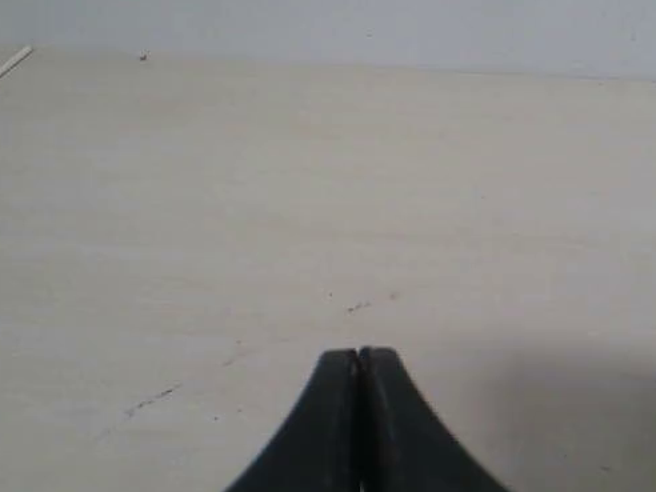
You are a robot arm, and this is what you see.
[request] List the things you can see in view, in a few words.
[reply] Pale marked surface, dark gripper fingers, thin light strip
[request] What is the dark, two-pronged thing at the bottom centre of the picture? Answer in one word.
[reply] Gripper
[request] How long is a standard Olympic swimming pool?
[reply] A standard Olympic swimming pool is 50 metres long.
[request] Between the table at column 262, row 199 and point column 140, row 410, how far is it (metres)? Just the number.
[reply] 0.190
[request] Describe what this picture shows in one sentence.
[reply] Dark gripper fingers point out over a mostly empty, pale surface with a few small dark marks and a shadow at the lower right.
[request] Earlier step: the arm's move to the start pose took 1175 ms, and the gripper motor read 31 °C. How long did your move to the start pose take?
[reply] The move to the start pose took 1175 ms.
